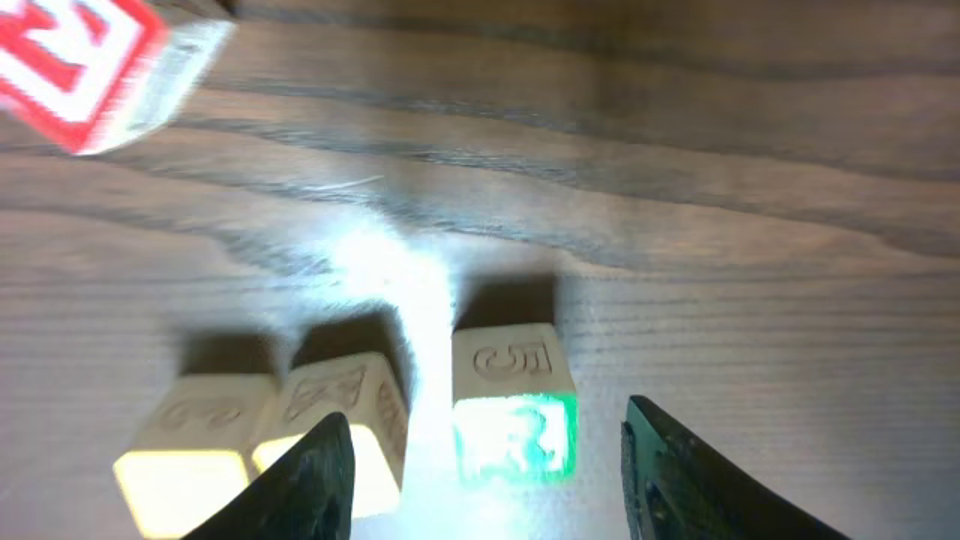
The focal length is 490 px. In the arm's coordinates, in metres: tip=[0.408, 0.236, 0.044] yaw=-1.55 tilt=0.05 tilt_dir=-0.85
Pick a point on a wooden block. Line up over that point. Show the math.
Wooden block: at (182, 467)
Going straight down, the gripper lands at: (471, 370)
Error right in the image ≈ -0.072 m
Error up in the image ≈ -0.025 m
Image right, in the arm's axes = (cos(yaw), sin(yaw)) = (cos(-1.55), sin(-1.55)) = (0.021, -1.000)
Image up, in the arm's axes = (-sin(yaw), cos(yaw)) = (1.000, 0.021)
Move = error right × image right + error up × image up = -0.072 × (0.021, -1.000) + (-0.025) × (1.000, 0.021) = (-0.027, 0.071) m
Goal = tip + move = (0.408, 0.236) + (-0.027, 0.071) = (0.381, 0.307) m
Distance to move = √((-0.027)² + 0.071²) = 0.076 m
Lined up before the move (within 0.02 m)? 0.076 ≥ 0.02, so no
